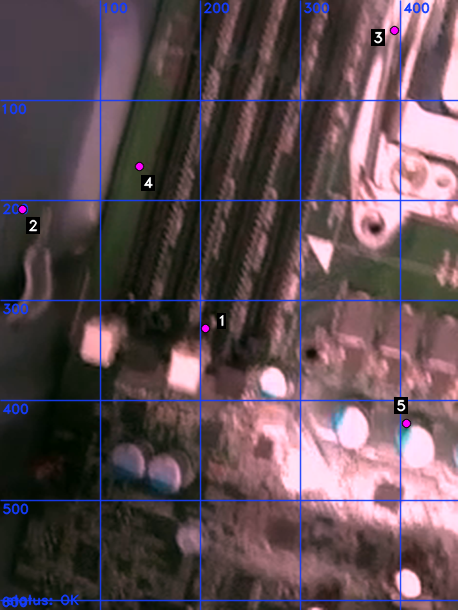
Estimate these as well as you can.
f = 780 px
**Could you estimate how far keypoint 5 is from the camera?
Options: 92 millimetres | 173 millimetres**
173 millimetres

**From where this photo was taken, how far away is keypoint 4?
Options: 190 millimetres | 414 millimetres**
190 millimetres

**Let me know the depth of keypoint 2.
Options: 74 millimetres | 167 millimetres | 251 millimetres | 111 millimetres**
167 millimetres

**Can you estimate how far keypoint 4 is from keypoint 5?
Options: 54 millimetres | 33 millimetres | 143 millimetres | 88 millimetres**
88 millimetres

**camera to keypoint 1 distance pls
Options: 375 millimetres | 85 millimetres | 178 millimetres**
178 millimetres

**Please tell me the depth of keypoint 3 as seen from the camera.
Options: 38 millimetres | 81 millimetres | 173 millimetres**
173 millimetres

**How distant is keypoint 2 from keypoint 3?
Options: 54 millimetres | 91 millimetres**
91 millimetres

